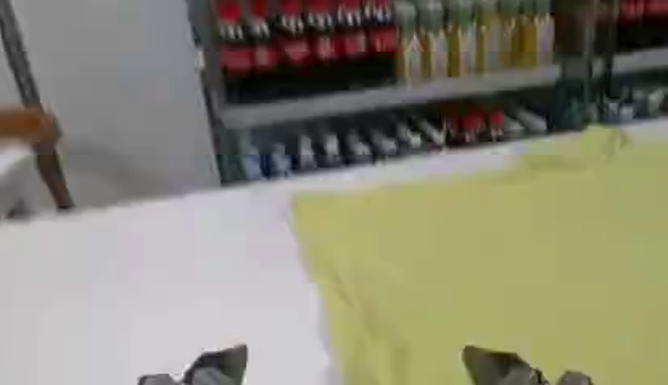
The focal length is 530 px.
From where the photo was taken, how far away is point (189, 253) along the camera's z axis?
1.639 feet

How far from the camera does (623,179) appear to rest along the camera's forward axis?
0.552 m

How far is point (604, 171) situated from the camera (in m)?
0.579

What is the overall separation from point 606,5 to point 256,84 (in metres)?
0.877

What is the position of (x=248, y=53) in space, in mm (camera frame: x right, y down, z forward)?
(-209, -335, 1312)

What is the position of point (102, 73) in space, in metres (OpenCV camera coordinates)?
(-0.788, -0.402, 1.809)

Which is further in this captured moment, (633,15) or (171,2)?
(171,2)

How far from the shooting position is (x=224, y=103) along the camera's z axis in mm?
1393

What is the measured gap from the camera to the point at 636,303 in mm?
361

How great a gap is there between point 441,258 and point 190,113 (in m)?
1.597

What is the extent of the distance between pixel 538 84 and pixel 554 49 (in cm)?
13.1

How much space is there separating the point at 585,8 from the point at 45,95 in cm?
167.2

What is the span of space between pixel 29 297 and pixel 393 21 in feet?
3.691

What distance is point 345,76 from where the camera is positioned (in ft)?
4.600

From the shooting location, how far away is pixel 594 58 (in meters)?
1.372

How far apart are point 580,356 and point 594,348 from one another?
1.4 cm

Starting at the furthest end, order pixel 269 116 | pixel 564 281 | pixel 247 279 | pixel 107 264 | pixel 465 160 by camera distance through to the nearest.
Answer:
pixel 269 116 → pixel 465 160 → pixel 107 264 → pixel 247 279 → pixel 564 281

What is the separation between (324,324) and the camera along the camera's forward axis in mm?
375

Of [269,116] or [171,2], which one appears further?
[171,2]

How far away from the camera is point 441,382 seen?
310mm

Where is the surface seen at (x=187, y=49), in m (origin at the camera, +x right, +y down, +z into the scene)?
(-0.495, -0.480, 1.809)

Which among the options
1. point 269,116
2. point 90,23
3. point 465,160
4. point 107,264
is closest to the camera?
point 107,264

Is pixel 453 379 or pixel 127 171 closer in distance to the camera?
pixel 453 379
